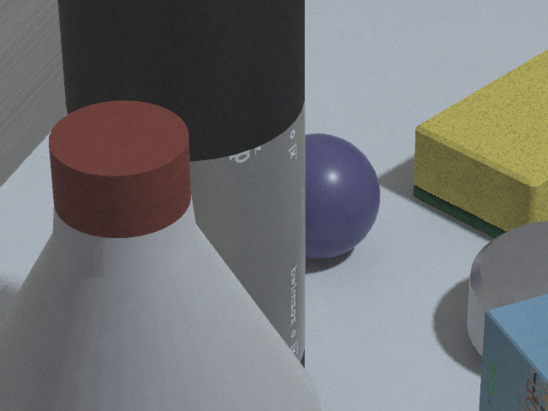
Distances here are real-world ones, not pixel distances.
The distance of the spot at (77, 276) from the spot at (73, 155) is about 2.8 centimetres.
Judging by eye, the spot at (428, 63) is 107.0 centimetres from the camera.
From the viewpoint of this photo, the spot at (112, 216) is 42.7 centimetres away.
Seen from the camera, the spot at (546, 342) lies at a depth of 70.8 centimetres.
The distance between the lens and the spot at (73, 155) is 42.8 centimetres.
The estimated depth of the spot at (473, 344) from the camera is 86.5 centimetres.
